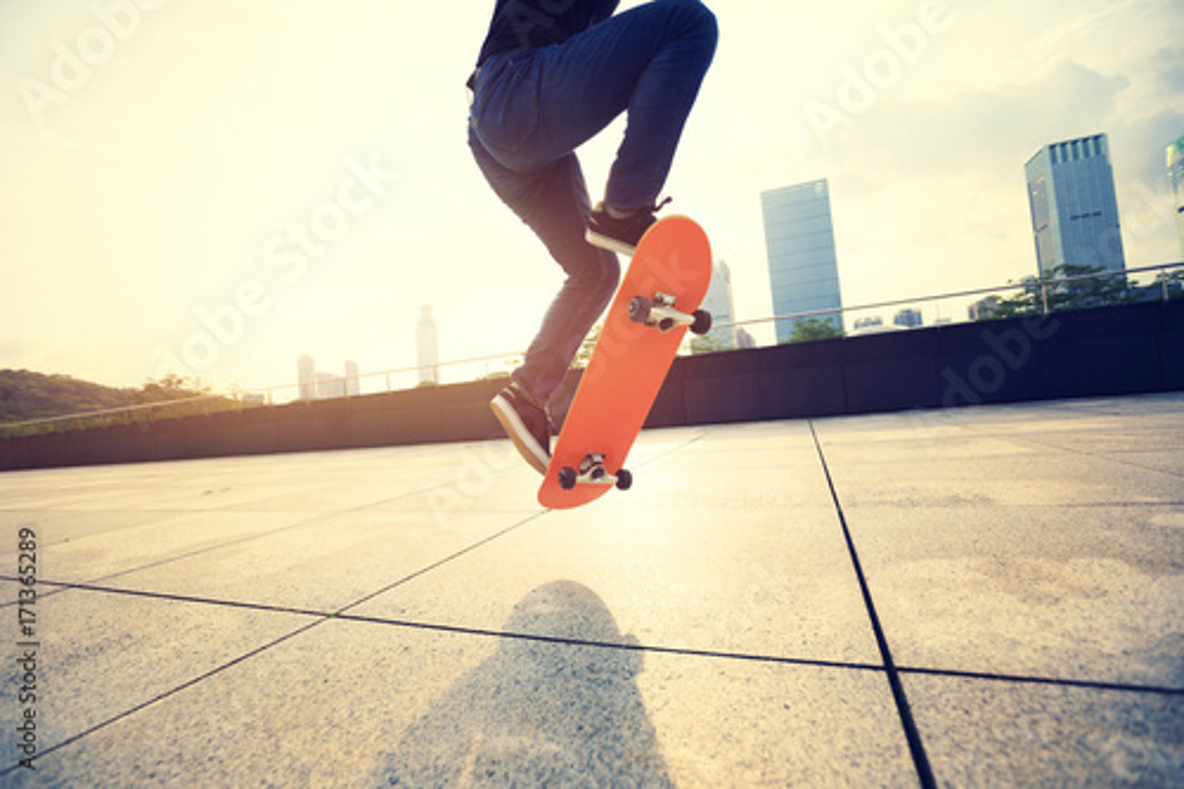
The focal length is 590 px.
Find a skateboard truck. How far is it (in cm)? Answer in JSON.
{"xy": [666, 313], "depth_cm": 134.4}
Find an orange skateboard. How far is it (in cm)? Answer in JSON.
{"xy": [631, 363], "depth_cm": 147.9}
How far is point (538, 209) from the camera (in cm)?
156.0
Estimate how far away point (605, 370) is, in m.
1.429
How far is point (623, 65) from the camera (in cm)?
121.1
